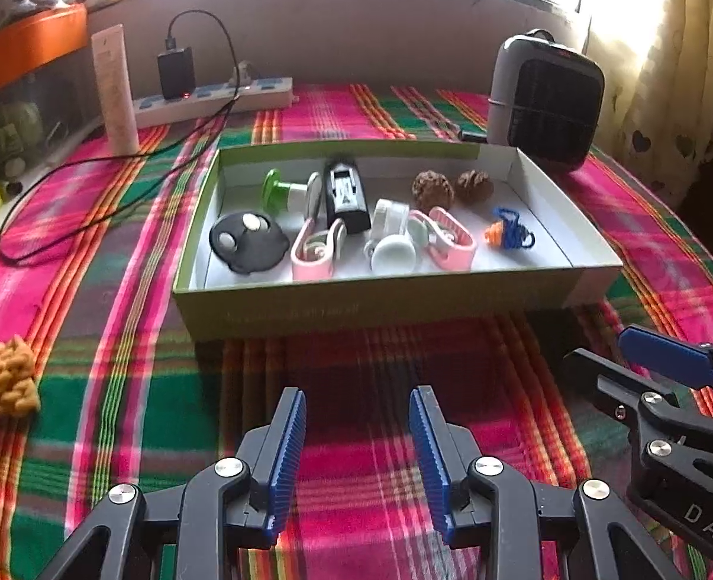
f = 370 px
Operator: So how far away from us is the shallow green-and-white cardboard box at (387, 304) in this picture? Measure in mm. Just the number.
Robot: 162
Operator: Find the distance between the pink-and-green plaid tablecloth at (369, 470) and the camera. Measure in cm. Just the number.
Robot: 12.8
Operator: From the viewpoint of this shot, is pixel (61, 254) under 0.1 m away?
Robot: no
